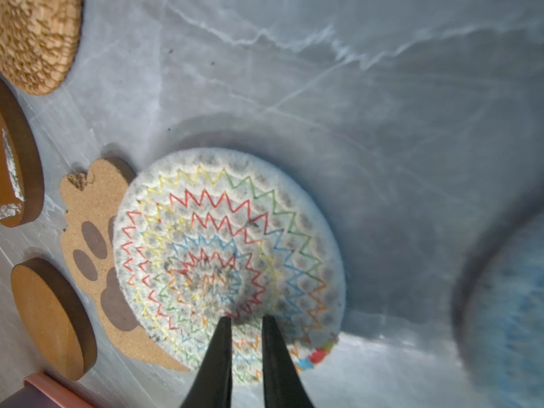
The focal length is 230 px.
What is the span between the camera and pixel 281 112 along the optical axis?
7.8cm

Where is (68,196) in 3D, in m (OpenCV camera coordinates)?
(-0.124, -0.005, 0.128)

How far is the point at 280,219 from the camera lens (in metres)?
0.08

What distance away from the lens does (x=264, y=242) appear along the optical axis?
8.2 cm

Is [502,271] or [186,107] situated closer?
[502,271]

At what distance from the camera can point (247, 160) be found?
0.08 metres

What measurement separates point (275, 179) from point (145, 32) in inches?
3.14

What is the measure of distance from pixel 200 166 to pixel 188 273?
4.5 cm

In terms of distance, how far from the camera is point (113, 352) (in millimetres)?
173

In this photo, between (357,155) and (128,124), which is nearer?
(357,155)

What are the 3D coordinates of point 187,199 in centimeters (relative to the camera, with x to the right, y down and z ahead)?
(-3.3, -0.2, 8.5)

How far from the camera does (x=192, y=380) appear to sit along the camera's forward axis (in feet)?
0.46

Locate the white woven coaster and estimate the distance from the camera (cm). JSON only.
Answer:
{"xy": [225, 247], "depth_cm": 8.7}

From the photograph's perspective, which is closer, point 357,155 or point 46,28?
point 357,155

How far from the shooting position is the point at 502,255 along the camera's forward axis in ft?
0.22

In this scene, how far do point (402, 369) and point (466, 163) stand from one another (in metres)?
0.07

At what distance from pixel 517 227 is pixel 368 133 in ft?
0.14

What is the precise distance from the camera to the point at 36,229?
0.561ft
